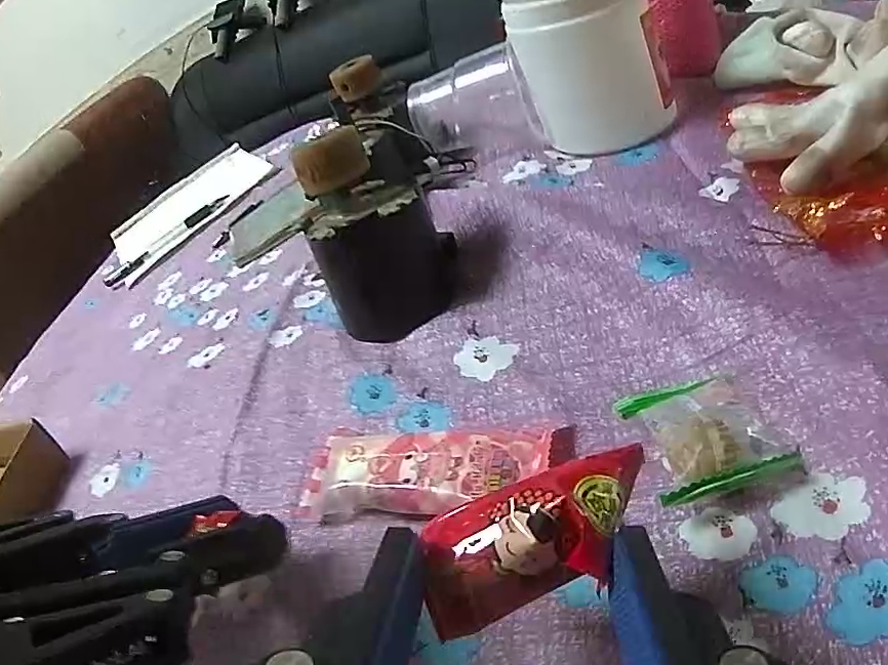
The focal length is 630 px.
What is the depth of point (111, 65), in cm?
155.1
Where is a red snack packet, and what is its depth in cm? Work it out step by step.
Pixel: (499, 551)
Opposite edges: (517, 484), (557, 586)
Span in the image = √((557 − 517)² + (586 − 484)²) = 110 px
Real span ≈ 2.2 cm
Distance = focal length × real span ÷ span in the image = 630 × 2.2 ÷ 110 = 12.6 cm
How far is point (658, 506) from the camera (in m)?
0.180
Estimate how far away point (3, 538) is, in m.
0.157
